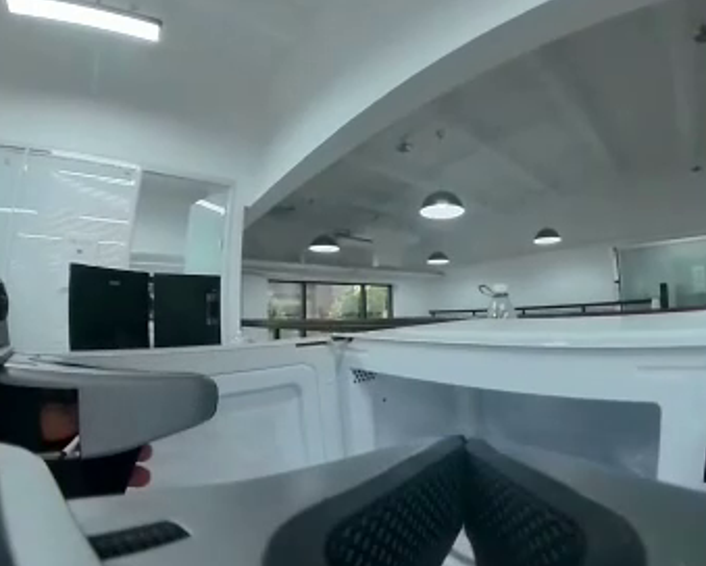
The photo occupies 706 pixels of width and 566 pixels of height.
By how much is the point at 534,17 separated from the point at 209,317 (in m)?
1.987

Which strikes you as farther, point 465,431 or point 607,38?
point 607,38

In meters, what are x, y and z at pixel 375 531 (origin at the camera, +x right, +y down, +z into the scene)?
(0.001, 0.062, 0.068)

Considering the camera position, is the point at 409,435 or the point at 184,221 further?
the point at 184,221

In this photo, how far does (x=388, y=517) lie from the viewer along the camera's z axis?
0.072m

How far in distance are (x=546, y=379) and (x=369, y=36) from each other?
2.289m

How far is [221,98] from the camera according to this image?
308.7 centimetres

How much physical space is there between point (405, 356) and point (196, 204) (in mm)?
3546

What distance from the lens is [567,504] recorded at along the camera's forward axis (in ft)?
0.170

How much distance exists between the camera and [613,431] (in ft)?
0.969

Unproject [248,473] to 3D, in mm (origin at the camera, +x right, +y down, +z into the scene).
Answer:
(-105, 171, 278)

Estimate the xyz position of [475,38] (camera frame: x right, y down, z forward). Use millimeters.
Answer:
(428, -1022, 1030)

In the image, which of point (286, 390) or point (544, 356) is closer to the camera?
point (544, 356)

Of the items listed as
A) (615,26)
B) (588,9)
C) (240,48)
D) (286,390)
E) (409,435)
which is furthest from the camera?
(240,48)

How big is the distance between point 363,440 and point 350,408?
3.9cm

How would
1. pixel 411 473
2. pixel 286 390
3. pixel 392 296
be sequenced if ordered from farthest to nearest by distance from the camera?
pixel 392 296, pixel 286 390, pixel 411 473

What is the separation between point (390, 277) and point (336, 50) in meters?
3.615

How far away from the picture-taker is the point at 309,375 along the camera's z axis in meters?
0.311

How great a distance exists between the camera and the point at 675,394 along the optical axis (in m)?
0.097

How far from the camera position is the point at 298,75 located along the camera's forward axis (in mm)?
2679

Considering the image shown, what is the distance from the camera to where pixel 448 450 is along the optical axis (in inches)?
3.61

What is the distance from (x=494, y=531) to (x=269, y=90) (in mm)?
3995

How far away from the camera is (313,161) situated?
2316 millimetres
